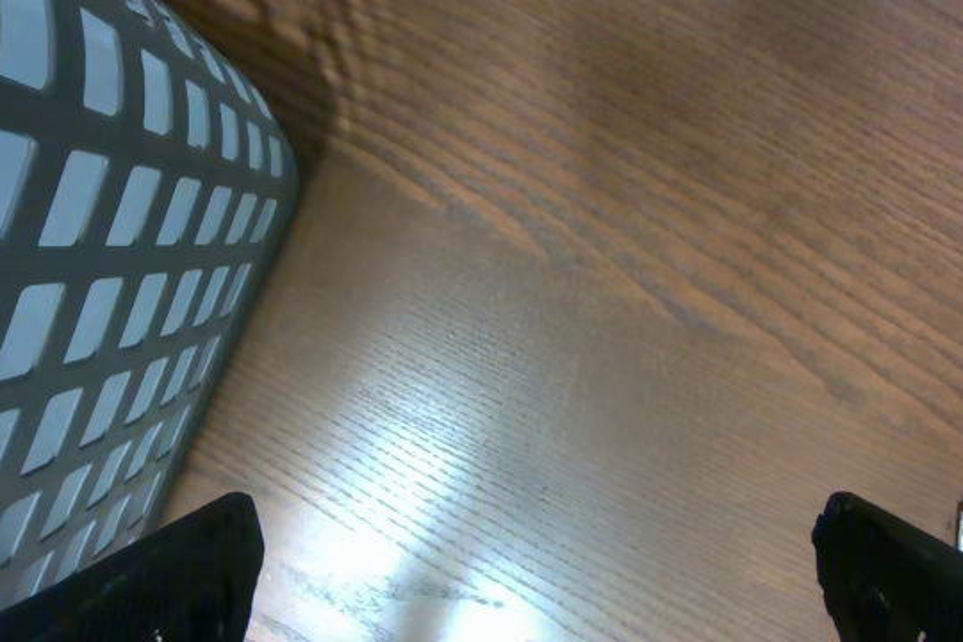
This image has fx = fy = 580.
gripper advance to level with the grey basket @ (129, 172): 3.3in
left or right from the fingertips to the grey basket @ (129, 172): Left
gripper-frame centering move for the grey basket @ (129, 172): Left 4.2in, then up 1.6in
